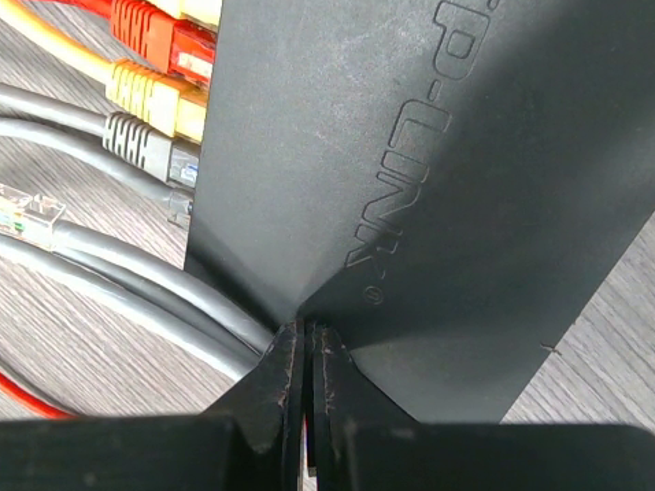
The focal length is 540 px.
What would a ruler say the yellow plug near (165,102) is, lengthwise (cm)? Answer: 2.8
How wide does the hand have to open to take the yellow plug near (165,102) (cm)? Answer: 1.4
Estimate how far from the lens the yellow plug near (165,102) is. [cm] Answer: 14.1
